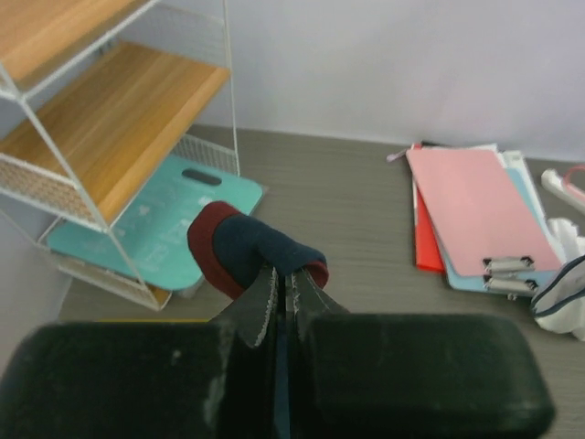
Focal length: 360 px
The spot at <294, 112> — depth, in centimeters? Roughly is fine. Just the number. 79
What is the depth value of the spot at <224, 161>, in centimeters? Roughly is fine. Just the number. 73
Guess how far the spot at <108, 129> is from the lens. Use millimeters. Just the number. 448
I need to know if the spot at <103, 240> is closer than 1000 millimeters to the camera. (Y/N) Y
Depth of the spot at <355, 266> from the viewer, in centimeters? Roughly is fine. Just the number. 65
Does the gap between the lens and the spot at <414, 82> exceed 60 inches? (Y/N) N
